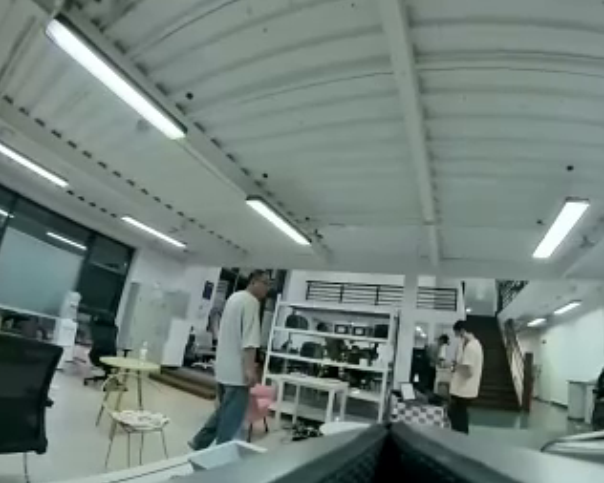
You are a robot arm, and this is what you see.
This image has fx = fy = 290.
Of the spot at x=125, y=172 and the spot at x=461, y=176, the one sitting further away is the spot at x=125, y=172.
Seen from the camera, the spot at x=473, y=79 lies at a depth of 5 feet.
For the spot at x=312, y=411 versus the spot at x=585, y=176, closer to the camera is the spot at x=585, y=176.
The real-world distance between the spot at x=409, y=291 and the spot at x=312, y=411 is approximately 8 feet.
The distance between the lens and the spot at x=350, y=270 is 15 feet.
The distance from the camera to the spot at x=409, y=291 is 13 feet.
